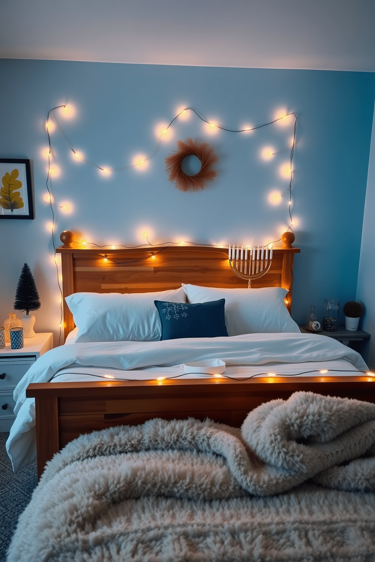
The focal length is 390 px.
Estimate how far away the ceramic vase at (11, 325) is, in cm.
269.3
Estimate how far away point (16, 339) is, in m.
2.529
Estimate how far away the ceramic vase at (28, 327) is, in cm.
276.4
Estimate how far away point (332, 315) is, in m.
3.039
